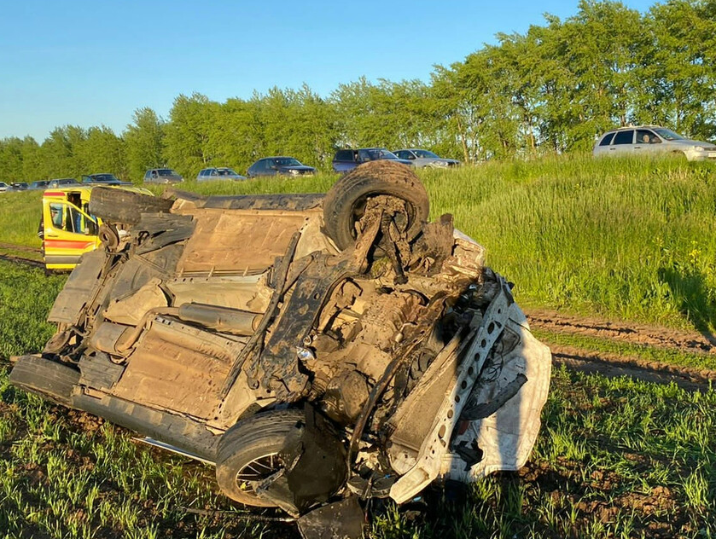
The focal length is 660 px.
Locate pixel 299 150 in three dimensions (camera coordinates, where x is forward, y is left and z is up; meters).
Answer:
(41.76, 3.64, 7.46)

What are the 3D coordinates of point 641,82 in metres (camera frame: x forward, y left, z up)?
(28.80, -12.70, 8.40)

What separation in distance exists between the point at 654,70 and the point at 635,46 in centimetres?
191

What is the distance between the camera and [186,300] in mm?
5606

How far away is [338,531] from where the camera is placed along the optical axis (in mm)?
3930

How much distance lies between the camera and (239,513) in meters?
4.43

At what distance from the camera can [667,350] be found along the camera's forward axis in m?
8.52

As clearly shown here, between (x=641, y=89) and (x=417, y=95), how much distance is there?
1344 centimetres

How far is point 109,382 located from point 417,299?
281 centimetres

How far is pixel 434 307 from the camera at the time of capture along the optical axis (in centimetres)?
440

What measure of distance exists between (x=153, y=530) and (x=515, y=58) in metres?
32.9

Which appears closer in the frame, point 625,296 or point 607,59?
point 625,296

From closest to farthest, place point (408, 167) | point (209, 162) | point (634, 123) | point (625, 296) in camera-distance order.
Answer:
point (408, 167) < point (625, 296) < point (634, 123) < point (209, 162)

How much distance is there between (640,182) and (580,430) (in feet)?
32.2

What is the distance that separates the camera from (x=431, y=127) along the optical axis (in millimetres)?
37185

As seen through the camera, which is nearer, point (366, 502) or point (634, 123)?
point (366, 502)

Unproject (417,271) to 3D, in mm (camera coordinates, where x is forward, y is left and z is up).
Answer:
(4568, -417, -14)

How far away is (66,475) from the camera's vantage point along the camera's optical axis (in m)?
5.09

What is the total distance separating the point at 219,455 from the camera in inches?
162

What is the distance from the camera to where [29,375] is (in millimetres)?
6411

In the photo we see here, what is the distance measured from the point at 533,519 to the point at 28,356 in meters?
4.93

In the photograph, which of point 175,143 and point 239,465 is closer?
point 239,465

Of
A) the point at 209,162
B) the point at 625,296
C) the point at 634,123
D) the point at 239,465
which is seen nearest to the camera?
the point at 239,465
